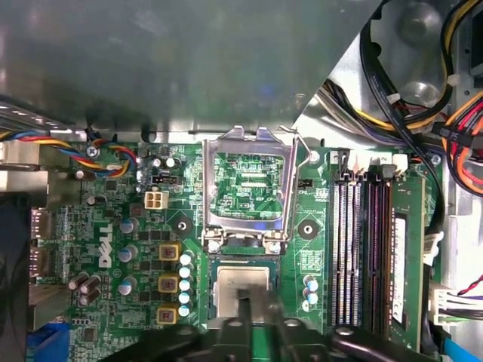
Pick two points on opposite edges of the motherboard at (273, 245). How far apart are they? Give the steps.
True size ~ 21.2 cm
Edge pixels: (36, 253), (423, 240)
Apparent size = sqrt((423 - 36)**2 + (253 - 240)**2) = 387 px
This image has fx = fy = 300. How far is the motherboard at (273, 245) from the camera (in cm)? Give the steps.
Depth = focal length * true size / apparent size = 300 * 21.2 / 387 = 16.4 cm
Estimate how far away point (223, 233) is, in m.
0.17
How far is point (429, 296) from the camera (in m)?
0.16
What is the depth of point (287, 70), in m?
0.09
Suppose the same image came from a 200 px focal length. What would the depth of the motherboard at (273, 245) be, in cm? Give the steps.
Depth = focal length * true size / apparent size = 200 * 21.2 / 387 = 11.0 cm
